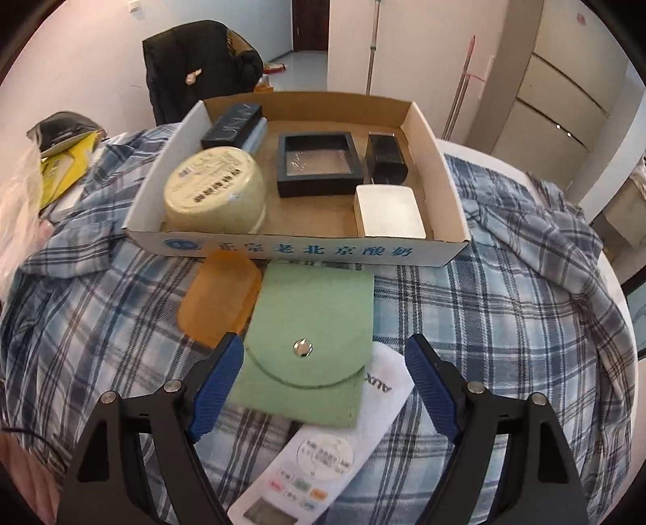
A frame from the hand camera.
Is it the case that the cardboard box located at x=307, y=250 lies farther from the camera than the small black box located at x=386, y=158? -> No
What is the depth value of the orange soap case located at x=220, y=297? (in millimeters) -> 139 mm
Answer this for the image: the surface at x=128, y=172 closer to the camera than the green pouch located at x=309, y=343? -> No
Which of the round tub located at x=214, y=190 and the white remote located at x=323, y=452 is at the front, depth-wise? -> The white remote
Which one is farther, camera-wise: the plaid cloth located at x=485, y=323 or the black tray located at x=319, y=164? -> The black tray
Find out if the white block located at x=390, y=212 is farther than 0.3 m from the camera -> No
